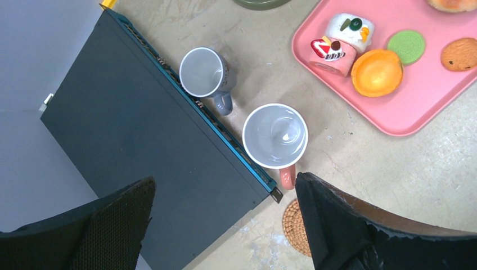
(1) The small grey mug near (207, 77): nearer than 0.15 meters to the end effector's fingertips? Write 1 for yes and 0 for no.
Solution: 0
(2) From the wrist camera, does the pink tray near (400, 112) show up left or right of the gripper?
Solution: right
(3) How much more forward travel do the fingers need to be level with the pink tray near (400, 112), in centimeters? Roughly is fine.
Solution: 17
